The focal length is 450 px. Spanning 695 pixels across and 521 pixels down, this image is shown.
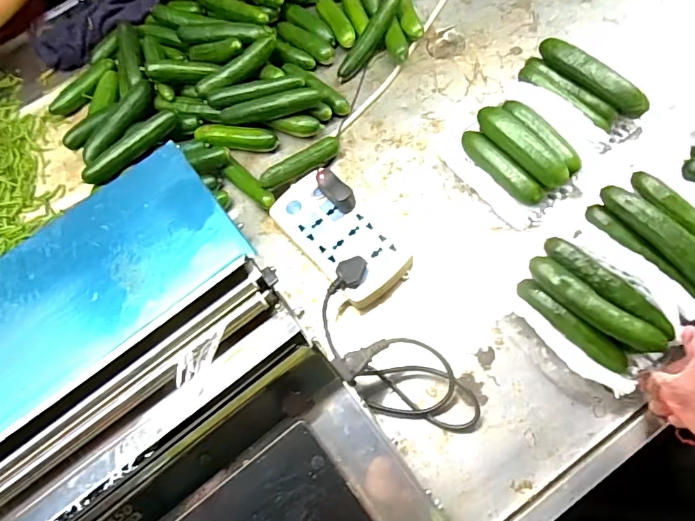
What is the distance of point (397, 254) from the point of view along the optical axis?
0.544 m

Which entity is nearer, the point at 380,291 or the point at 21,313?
the point at 21,313

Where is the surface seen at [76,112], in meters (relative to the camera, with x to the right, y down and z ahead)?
(-0.445, -0.243, 0.746)

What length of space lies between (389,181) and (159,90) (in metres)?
0.370

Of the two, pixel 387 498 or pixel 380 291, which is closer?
pixel 387 498

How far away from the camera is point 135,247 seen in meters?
0.428

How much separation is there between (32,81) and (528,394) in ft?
3.024

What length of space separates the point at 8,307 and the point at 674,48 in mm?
872

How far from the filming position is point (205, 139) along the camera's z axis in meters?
0.657

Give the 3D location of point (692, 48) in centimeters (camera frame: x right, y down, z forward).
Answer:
(48.0, -29.5, 63.2)

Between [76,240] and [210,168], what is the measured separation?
0.737 feet

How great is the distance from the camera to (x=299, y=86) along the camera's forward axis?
25.34 inches

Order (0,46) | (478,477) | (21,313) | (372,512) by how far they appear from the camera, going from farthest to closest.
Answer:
(0,46) → (478,477) → (21,313) → (372,512)

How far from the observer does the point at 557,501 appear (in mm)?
432

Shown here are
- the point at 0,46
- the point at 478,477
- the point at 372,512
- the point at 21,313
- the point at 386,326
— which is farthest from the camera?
the point at 0,46

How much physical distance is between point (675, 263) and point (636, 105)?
21.1cm

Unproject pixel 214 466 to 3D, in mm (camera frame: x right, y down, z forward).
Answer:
(-116, 180, 397)

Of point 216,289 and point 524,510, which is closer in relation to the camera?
point 216,289

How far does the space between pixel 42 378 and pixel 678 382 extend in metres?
0.553

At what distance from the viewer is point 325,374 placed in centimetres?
41.9

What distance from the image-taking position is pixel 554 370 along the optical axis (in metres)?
0.496

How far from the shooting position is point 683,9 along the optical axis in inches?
25.81

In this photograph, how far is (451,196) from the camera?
0.596m
